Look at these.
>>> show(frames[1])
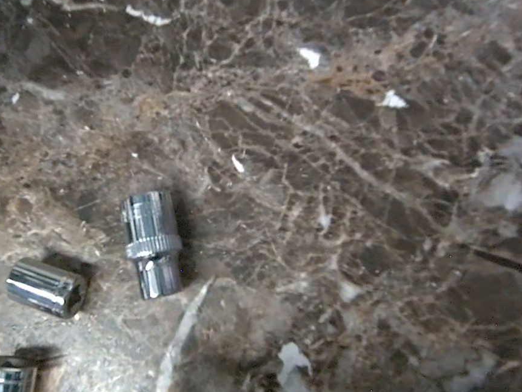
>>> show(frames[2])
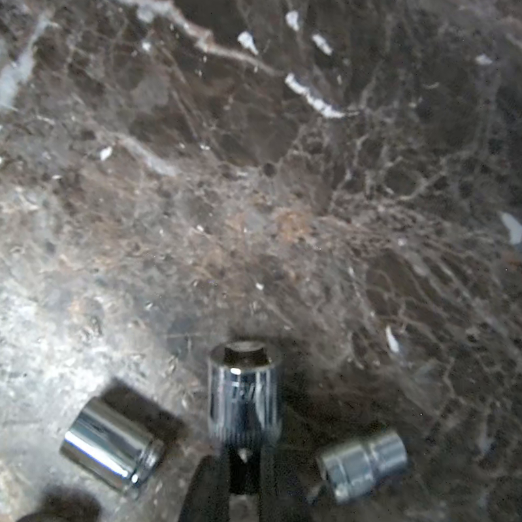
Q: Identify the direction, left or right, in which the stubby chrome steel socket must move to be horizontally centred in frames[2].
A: left
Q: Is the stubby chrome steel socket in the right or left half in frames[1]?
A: left
